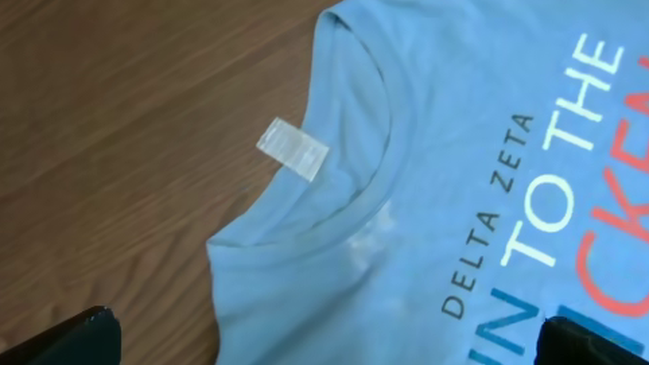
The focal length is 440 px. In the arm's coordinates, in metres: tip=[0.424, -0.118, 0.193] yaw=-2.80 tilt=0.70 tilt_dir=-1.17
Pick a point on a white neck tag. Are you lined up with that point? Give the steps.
White neck tag: pixel (291, 148)
Going straight down, the gripper lands at: (343, 302)
Offset right in the picture ≈ -0.037 m
Offset up in the picture ≈ 0.104 m
Picture right, in the arm's axes = (cos(yaw), sin(yaw)) = (cos(-2.80), sin(-2.80)) = (-0.942, -0.335)
Picture up, in the arm's axes = (-sin(yaw), cos(yaw)) = (0.335, -0.942)
Move = offset right × picture right + offset up × picture up = -0.037 × (-0.942, -0.335) + 0.104 × (0.335, -0.942) = (0.070, -0.086) m
New position = tip + move = (0.424, -0.118) + (0.070, -0.086) = (0.494, -0.204) m
Distance to move = √(0.070² + (-0.086)²) = 0.111 m
Lined up (within 0.02 m)? 0.111 ≥ 0.02, so no
